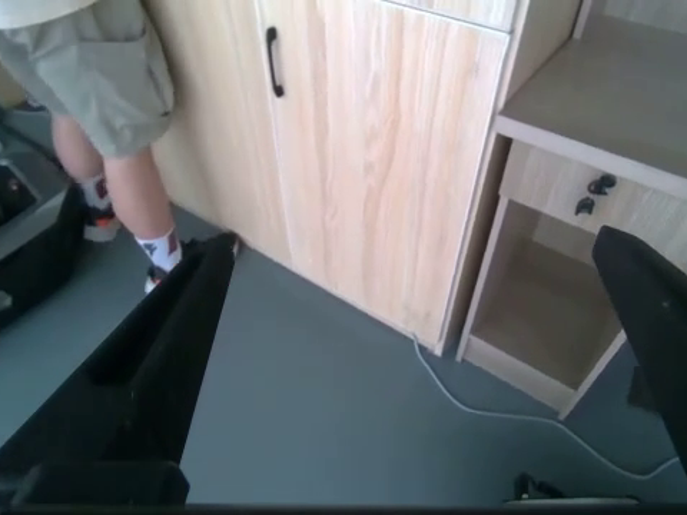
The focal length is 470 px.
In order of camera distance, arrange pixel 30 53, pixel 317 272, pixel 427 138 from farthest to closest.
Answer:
1. pixel 317 272
2. pixel 30 53
3. pixel 427 138

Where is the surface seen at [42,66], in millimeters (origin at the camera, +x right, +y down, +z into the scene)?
(-523, -332, 854)

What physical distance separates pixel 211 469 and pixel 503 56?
901 mm

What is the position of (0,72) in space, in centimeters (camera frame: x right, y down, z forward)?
(-112.3, -60.8, 162.2)

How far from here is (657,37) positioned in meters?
0.791

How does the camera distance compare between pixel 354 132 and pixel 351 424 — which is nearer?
pixel 354 132

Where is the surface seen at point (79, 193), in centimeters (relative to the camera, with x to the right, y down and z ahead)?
(-66.5, -16.0, 122.8)

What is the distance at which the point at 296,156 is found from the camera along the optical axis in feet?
3.090

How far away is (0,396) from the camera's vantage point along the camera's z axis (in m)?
1.072

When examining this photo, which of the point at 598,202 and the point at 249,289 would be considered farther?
the point at 249,289

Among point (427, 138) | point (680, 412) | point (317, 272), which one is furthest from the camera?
point (317, 272)

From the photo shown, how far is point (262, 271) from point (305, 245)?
221 mm

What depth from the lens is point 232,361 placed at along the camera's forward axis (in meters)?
1.116

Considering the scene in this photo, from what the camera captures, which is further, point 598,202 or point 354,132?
point 354,132

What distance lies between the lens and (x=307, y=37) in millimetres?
756

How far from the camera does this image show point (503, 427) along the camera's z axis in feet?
3.300

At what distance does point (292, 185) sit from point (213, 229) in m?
0.451

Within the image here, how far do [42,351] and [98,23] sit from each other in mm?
746

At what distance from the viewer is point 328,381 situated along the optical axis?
3.544ft

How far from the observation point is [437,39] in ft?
2.084

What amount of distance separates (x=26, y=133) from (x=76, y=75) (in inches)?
36.16

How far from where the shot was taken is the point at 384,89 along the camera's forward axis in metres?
0.732

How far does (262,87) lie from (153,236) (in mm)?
451
